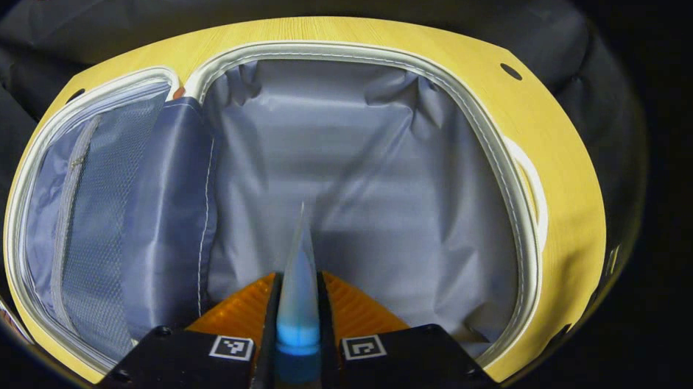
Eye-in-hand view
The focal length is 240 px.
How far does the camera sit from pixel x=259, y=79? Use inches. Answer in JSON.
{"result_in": 6.7}
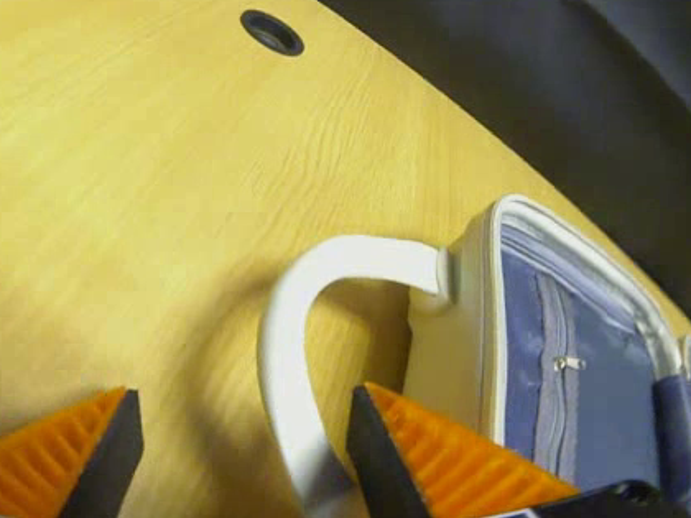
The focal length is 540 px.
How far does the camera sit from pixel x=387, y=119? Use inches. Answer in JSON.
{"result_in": 14.2}
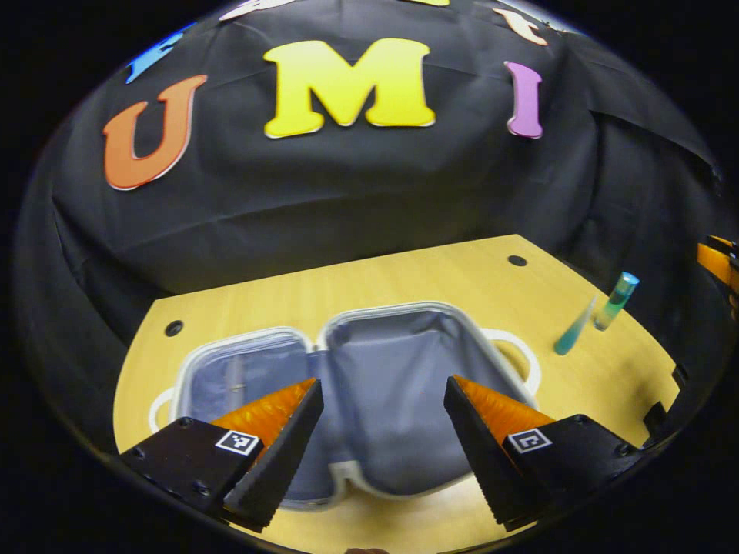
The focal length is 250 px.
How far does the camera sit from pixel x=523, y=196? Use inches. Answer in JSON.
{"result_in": 22.1}
